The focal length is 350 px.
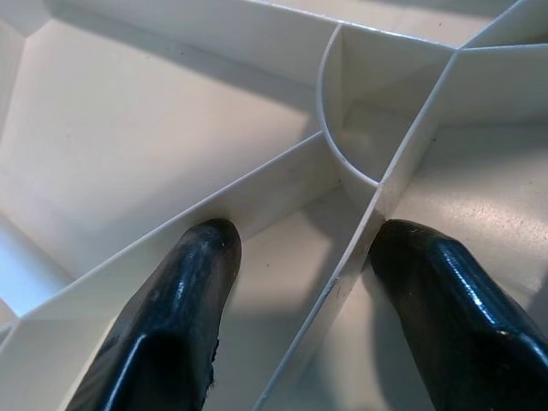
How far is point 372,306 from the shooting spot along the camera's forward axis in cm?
9.9

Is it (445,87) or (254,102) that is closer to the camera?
(445,87)

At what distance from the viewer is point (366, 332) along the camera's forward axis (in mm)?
96

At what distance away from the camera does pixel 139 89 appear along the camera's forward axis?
15.9cm

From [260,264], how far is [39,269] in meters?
0.088

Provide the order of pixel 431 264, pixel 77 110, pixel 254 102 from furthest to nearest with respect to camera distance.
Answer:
1. pixel 77 110
2. pixel 254 102
3. pixel 431 264

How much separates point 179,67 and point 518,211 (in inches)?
5.52

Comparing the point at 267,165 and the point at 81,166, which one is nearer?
the point at 267,165

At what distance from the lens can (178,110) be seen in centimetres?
14.7

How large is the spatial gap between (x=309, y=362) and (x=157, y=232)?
0.055 metres

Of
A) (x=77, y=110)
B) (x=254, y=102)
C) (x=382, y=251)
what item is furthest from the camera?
(x=77, y=110)

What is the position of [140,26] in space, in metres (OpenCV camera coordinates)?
(-0.068, -0.088, 0.169)

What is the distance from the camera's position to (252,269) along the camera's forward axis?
11.3 centimetres

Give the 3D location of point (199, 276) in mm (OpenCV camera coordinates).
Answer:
(-16, 14, 71)

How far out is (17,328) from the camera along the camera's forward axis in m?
0.093

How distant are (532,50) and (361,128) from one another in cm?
5.0

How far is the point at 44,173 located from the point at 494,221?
18.4 centimetres

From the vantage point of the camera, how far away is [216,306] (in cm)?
7.8

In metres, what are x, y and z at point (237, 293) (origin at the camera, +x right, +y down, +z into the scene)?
(-0.013, 0.028, 0.112)

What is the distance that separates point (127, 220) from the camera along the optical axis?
13.6cm

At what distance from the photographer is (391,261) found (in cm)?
8.6

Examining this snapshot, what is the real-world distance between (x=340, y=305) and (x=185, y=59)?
0.124 metres

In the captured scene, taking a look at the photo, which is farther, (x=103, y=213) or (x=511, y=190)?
(x=103, y=213)
